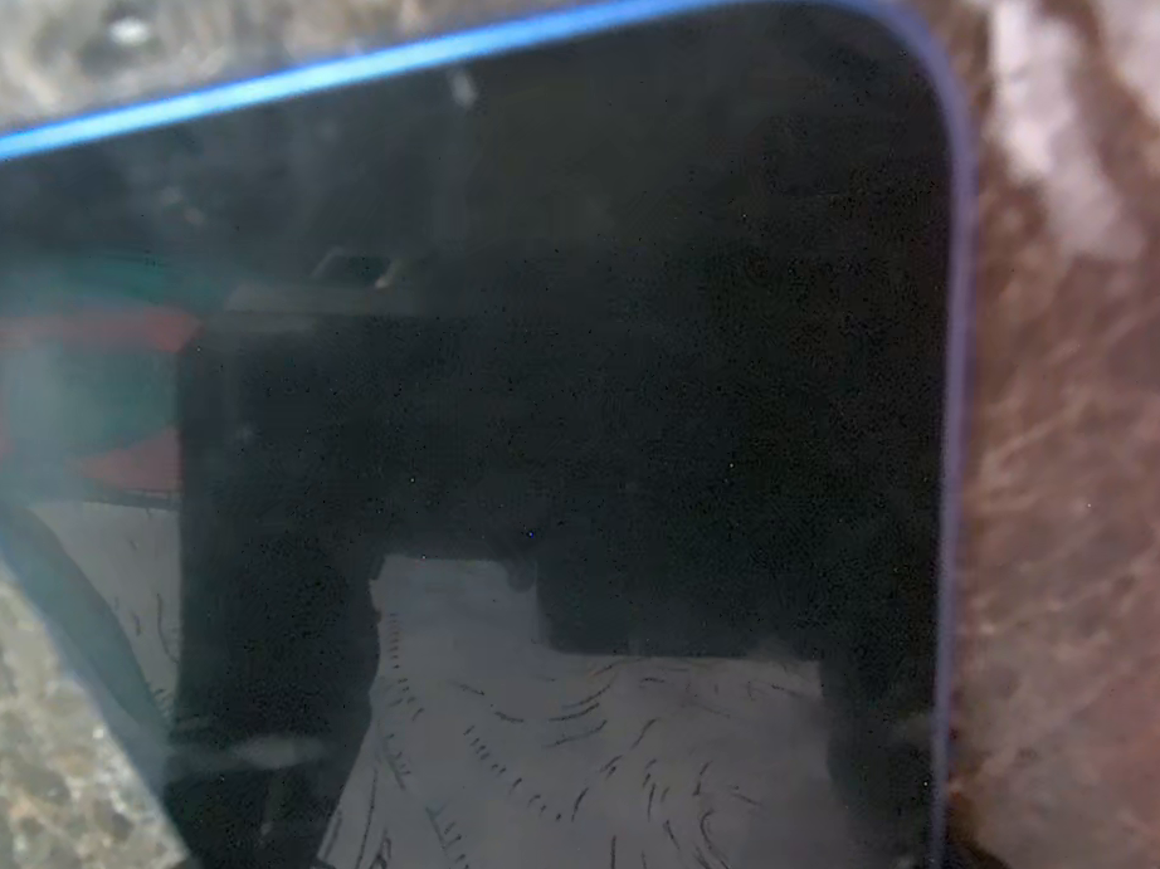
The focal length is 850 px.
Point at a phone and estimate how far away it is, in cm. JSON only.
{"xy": [430, 369], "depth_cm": 6.2}
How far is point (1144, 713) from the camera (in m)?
0.082
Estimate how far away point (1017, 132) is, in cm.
5.5
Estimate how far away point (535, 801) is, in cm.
8.1
